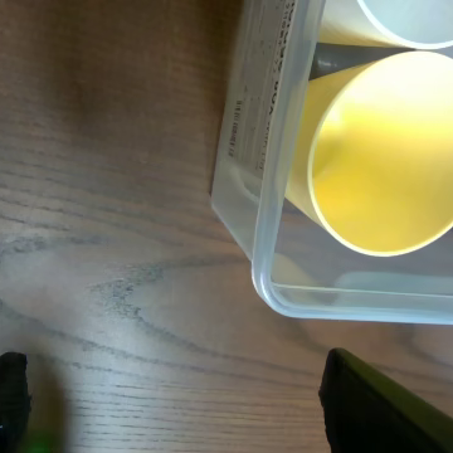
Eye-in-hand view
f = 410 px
1. how far till the fingertips are even with the white cup @ x=419, y=24
No need to be exact. Spell it out.
Nine centimetres
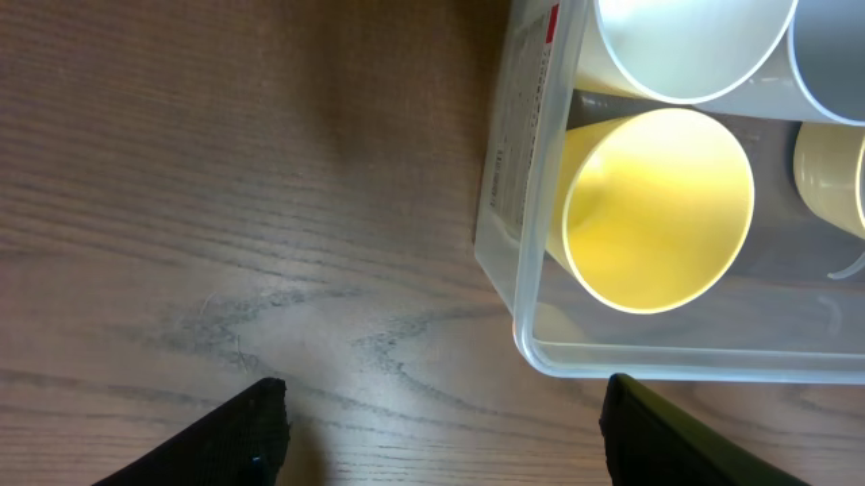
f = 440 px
2. how far till the fingertips are even with the white cup @ x=671, y=51
No need to be exact. Spell it out.
Nine centimetres
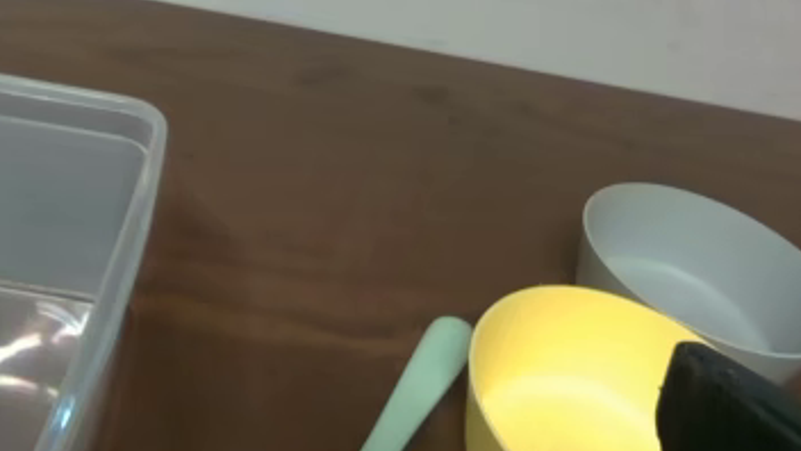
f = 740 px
3. how far till the fingertips are even with the bowl @ x=679, y=253
No need to be exact. Spell it out.
Twenty-seven centimetres
